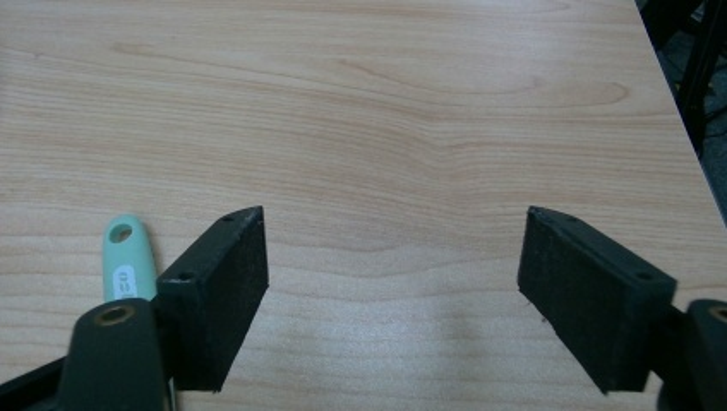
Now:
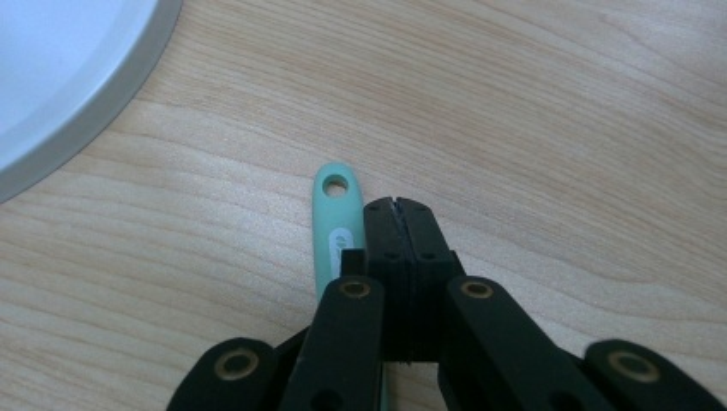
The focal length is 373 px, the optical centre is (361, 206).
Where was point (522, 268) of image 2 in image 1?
[293, 261]
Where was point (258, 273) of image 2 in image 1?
[57, 326]
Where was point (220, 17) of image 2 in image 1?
[23, 124]
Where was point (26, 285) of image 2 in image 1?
out of view
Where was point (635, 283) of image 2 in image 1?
[388, 249]
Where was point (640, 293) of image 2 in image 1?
[393, 256]
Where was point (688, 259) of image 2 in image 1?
[427, 220]
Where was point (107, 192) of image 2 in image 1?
out of view
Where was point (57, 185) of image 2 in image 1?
out of view
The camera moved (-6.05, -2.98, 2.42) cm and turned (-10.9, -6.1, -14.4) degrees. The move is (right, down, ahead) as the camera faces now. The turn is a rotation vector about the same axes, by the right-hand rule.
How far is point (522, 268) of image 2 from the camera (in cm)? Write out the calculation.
Same point in image 1: (293, 261)
Lens distortion: small
Without the rotation = (293, 261) rotated by (10.9, 6.1, 14.4) degrees = (331, 177)
Parallax in x = 331 − 522 = -191 px
Pixels from centre = 331 − 361 = -30 px
Depth = (focal length × move right − pixels from centre × move ahead) ÷ parallax = (373 × (-6.05) − (-30) × 2.42) ÷ (-191) = (-2256.65 − (-72.6)) ÷ (-191) = -2184.05 ÷ (-191) = 11.4 cm
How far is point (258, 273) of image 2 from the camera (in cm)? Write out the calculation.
Same point in image 1: (57, 326)
Lens distortion: small
Without the rotation = (57, 326) rotated by (10.9, 6.1, 14.4) degrees = (114, 180)
Parallax in x = 114 − 258 = -144 px
Pixels from centre = 114 − 361 = -247 px
Depth = (focal length × move right − pixels from centre × move ahead) ÷ parallax = (373 × (-6.05) − (-247) × 2.42) ÷ (-144) = (-2256.65 − (-597.74)) ÷ (-144) = -1658.91 ÷ (-144) = 11.5 cm
